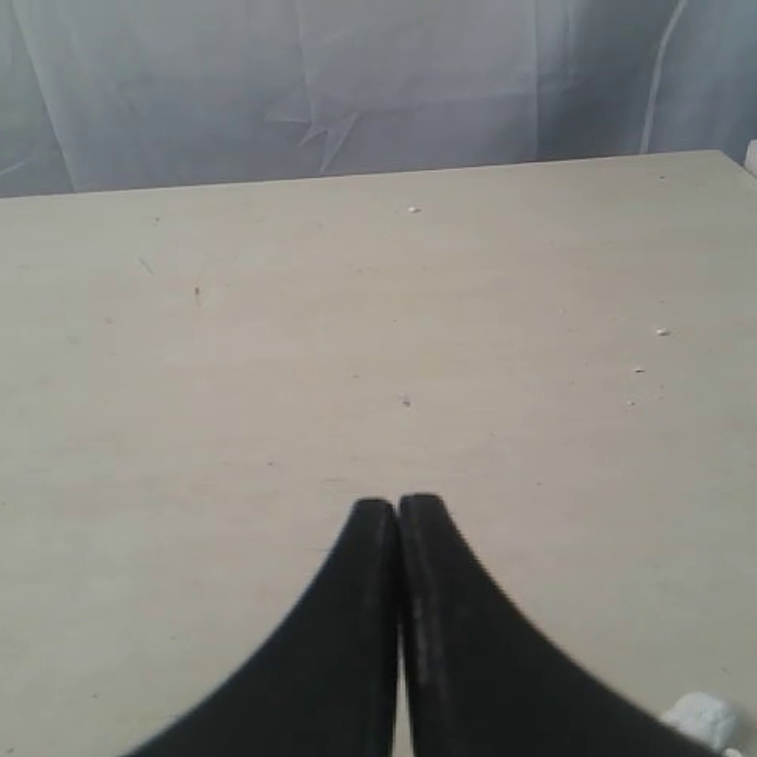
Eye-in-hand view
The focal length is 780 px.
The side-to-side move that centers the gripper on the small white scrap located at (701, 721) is 10.1 centimetres to the right.
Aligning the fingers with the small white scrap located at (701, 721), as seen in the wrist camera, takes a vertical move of 13.0 centimetres down.
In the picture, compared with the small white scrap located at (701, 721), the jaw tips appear higher.
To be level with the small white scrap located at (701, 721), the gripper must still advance 9.5 centimetres.
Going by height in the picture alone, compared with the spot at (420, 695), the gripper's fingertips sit higher.
